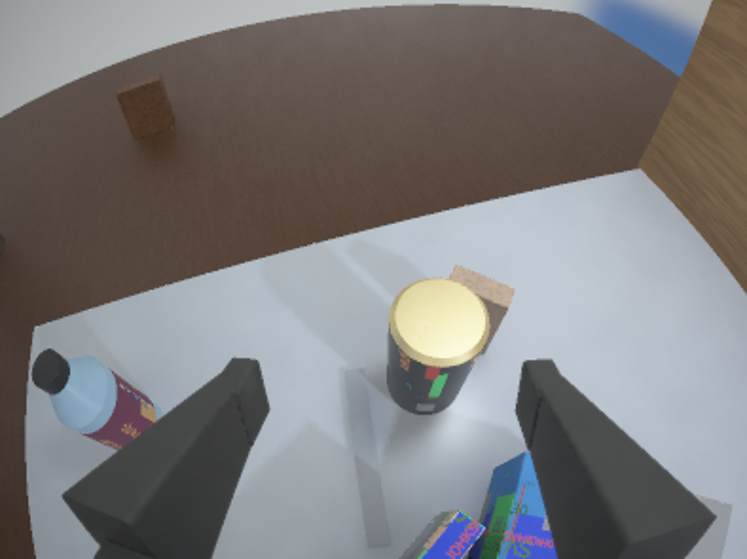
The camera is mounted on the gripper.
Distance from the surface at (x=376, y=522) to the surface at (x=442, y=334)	167mm
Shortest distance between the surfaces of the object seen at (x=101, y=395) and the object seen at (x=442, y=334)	217mm
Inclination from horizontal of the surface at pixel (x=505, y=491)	90 deg
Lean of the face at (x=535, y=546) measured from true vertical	90 deg
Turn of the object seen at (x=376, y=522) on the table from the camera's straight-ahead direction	6 deg
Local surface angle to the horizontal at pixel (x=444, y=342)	0 deg
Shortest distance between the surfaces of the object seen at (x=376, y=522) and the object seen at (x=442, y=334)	18mm
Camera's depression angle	55 deg
